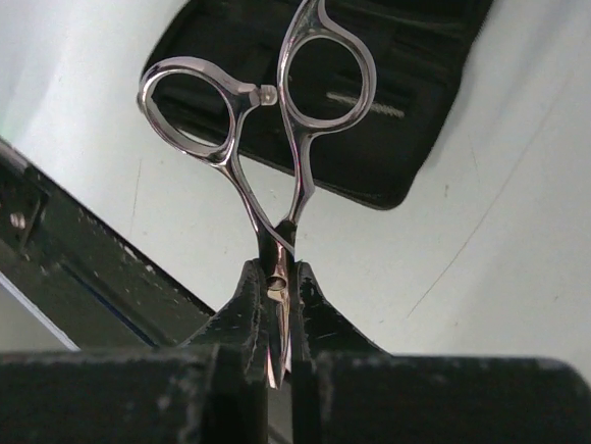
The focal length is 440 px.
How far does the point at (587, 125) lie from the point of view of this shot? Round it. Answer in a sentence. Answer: The depth is 27 cm.
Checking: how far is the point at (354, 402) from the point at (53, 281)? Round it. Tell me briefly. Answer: Roughly 47 cm.
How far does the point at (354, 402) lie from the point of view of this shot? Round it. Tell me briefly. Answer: About 3 cm.
